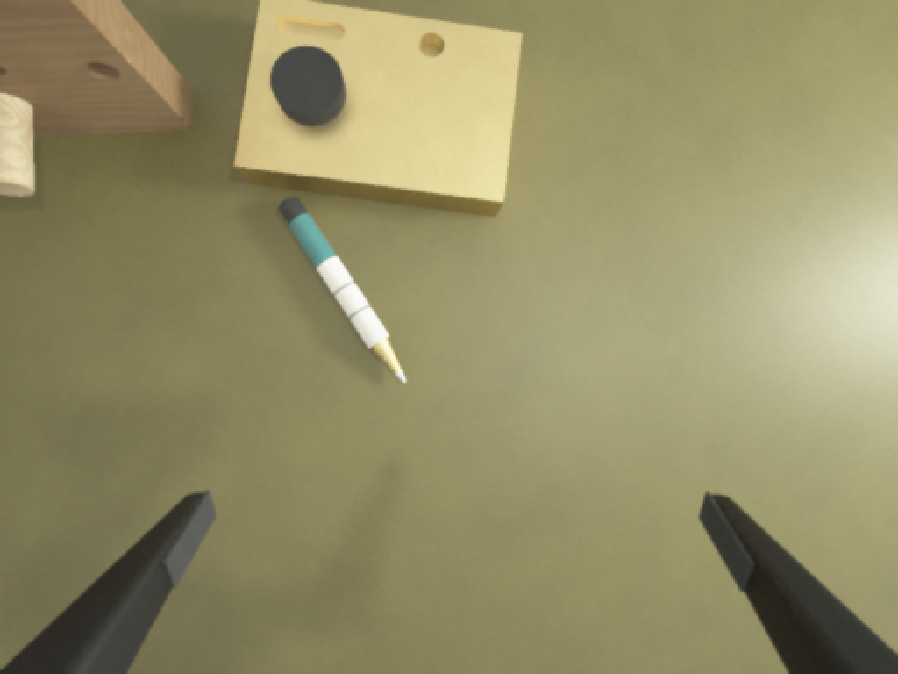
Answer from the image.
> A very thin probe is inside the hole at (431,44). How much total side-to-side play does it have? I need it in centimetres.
1.6
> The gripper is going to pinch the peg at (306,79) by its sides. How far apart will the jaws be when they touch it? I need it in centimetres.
4.2
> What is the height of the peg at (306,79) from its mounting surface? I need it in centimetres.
1.3
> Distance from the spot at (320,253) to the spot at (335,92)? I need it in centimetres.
9.3
